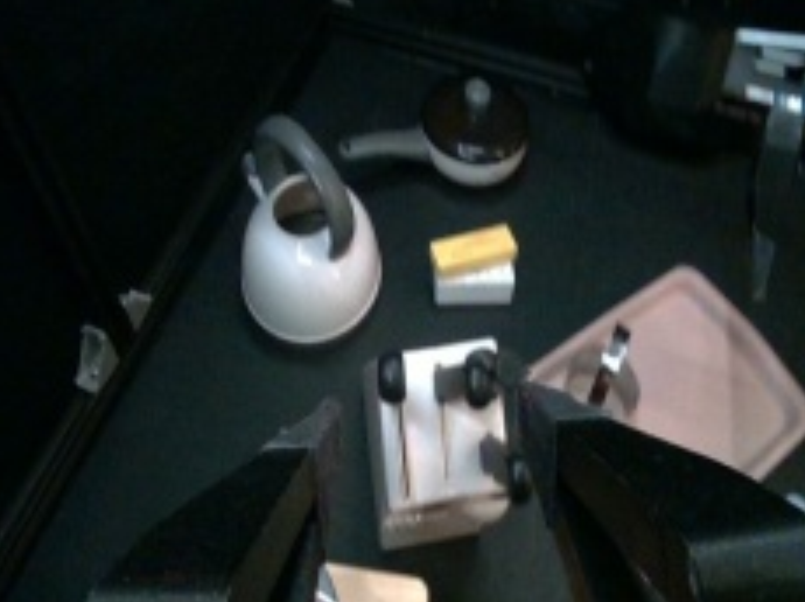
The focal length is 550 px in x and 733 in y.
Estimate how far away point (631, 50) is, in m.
0.597
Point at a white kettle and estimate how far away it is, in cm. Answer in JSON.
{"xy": [313, 257], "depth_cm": 42.8}
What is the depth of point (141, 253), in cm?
45.2
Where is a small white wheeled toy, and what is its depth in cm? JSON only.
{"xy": [442, 439], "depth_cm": 30.0}
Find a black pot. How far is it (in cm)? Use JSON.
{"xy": [477, 117], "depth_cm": 54.5}
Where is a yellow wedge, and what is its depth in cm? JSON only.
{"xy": [484, 264], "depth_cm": 47.8}
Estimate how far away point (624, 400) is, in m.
0.416
